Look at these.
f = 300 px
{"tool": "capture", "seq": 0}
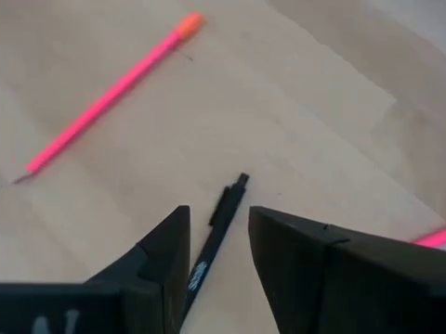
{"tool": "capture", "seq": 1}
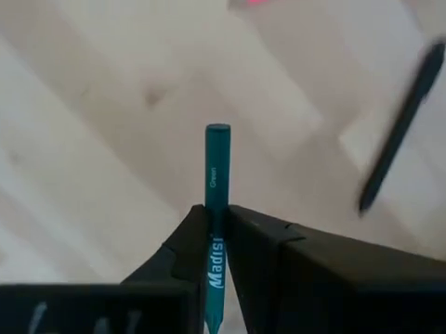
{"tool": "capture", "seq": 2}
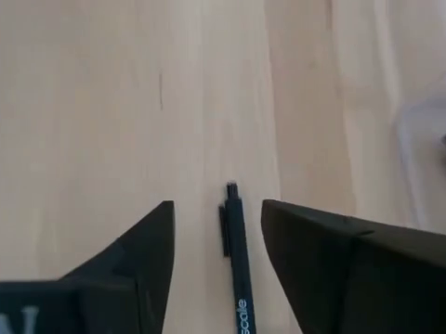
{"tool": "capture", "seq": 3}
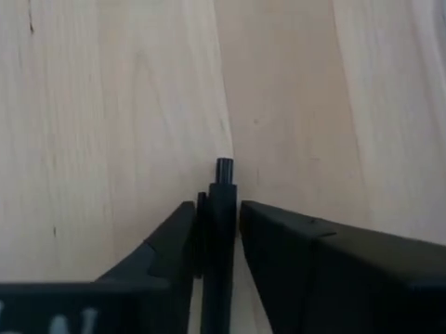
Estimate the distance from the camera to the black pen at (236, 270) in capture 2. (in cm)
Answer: About 17.8 cm
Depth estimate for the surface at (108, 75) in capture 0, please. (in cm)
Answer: About 22.9 cm
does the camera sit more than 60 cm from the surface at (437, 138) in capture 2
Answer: No
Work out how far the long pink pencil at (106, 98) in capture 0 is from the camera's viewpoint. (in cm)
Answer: About 22.3 cm
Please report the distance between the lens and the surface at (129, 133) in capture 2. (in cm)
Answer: About 19.1 cm
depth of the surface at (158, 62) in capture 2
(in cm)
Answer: About 20.7 cm
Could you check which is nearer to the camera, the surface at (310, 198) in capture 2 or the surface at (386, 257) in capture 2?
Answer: The surface at (386, 257) in capture 2
